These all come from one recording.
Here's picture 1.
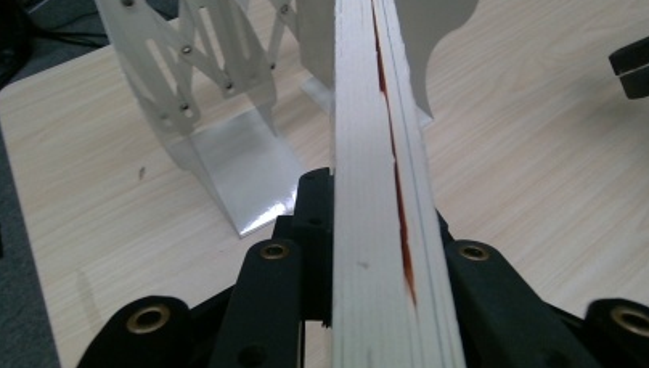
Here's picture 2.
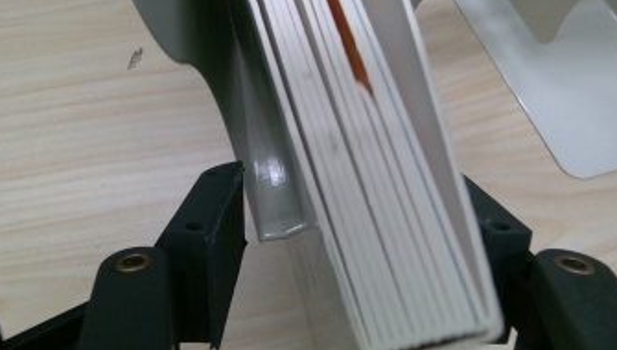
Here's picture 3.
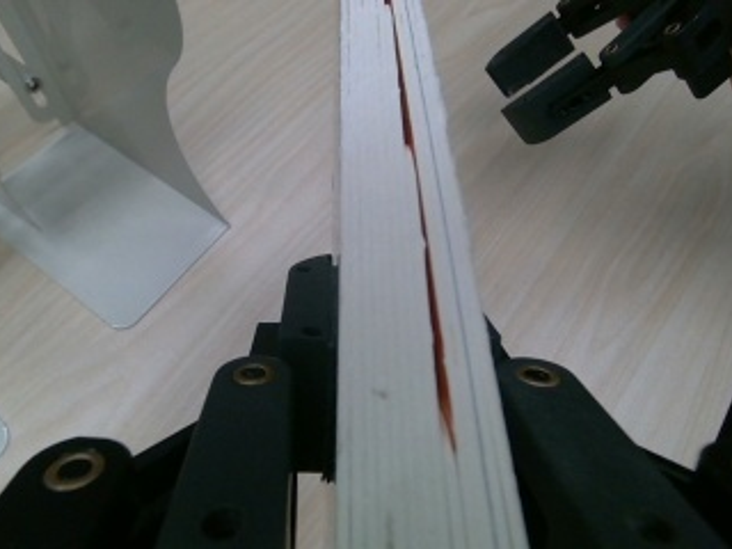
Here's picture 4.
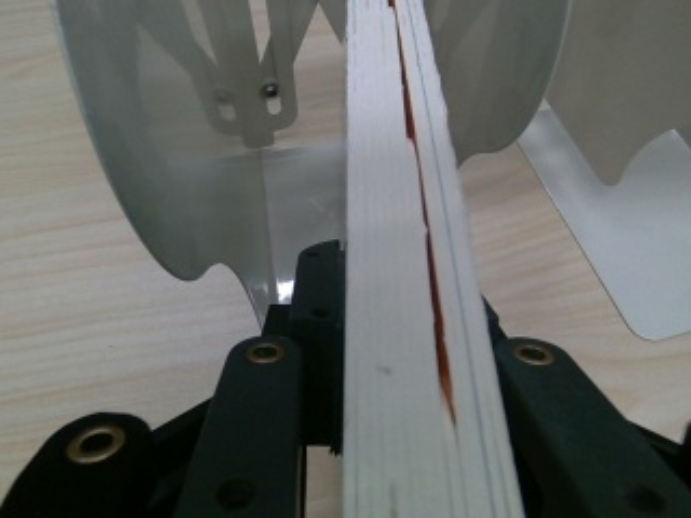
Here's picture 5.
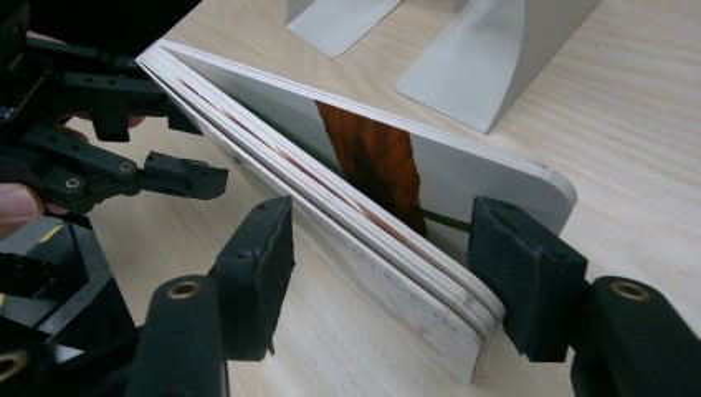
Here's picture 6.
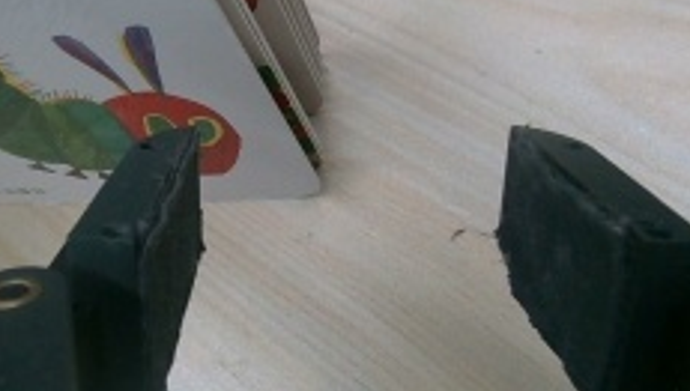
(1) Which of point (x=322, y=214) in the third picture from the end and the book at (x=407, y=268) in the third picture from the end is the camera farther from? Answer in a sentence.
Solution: For point (x=322, y=214) in the third picture from the end versus the book at (x=407, y=268) in the third picture from the end, the deeper object is point (x=322, y=214) in the third picture from the end.
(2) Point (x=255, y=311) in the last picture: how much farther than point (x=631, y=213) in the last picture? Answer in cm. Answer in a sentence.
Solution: The front-to-back separation from point (x=631, y=213) in the last picture back to point (x=255, y=311) in the last picture is 10.1 cm.
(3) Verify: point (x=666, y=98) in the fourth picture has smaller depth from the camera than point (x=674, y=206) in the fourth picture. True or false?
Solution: true
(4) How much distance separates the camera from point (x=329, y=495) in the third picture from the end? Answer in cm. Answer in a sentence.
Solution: Point (x=329, y=495) in the third picture from the end has a depth from the camera of 17.3 cm.
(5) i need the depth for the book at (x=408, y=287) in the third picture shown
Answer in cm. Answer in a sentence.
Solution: From the lens, the book at (x=408, y=287) in the third picture shown is about 7.8 cm away.
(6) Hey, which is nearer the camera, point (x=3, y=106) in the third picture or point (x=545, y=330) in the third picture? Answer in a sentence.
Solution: Point (x=3, y=106) in the third picture and point (x=545, y=330) in the third picture differ in depth, and the closer of them is point (x=545, y=330) in the third picture.
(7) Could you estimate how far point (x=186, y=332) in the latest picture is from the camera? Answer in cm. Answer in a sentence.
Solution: In camera coordinates, point (x=186, y=332) in the latest picture has a depth of 17.8 cm.
